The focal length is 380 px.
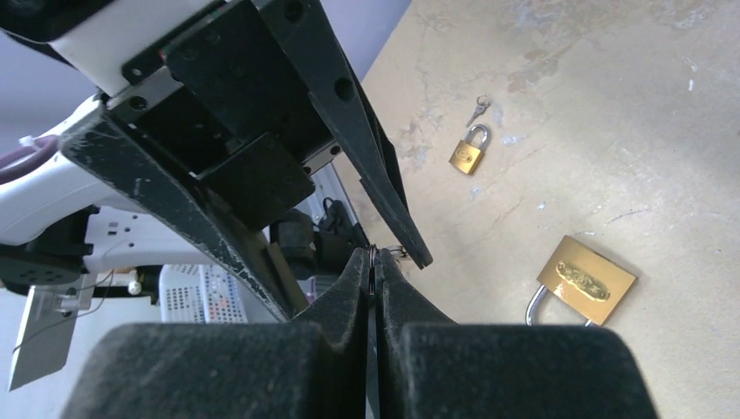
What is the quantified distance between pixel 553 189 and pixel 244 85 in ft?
1.043

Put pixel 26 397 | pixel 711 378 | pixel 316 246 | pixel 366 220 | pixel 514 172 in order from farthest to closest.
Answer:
pixel 26 397
pixel 366 220
pixel 316 246
pixel 514 172
pixel 711 378

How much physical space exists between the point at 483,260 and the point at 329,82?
1.062 ft

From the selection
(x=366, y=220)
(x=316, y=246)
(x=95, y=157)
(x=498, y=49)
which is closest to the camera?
(x=95, y=157)

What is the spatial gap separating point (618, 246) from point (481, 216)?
14.4 cm

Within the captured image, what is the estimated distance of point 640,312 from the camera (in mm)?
301

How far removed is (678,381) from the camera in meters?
0.276

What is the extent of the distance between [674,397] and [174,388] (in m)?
0.362

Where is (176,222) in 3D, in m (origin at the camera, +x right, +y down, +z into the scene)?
(-0.080, 0.003, 0.150)

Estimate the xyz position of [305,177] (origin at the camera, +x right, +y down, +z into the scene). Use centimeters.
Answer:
(-3.7, -2.0, 19.8)

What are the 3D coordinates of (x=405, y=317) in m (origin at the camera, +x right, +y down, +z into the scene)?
(0.006, 0.022, 0.081)

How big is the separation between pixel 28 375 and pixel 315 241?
1073mm

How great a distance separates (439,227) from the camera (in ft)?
1.568

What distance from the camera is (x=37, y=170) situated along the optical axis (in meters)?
0.279

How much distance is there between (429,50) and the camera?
21.54 inches

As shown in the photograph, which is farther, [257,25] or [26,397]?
[26,397]

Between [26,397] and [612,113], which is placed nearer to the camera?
[612,113]

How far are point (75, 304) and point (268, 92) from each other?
1.261 meters

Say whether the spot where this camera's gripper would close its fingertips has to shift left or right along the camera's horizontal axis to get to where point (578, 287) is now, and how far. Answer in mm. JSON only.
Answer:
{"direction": "right", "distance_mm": 174}

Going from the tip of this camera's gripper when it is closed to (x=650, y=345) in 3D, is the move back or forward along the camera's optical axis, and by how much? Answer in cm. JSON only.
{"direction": "forward", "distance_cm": 14.3}

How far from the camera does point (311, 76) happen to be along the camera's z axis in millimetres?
142

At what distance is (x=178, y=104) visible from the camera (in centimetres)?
15.0

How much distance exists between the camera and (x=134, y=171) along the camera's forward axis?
0.463 feet

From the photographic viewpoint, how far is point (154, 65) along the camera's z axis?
0.448ft

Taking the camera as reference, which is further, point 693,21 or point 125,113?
point 693,21

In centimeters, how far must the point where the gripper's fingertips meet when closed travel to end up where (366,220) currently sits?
45.1

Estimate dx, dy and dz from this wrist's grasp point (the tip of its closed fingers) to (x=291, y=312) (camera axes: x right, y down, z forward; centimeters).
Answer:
(-3.5, 2.6, 1.3)
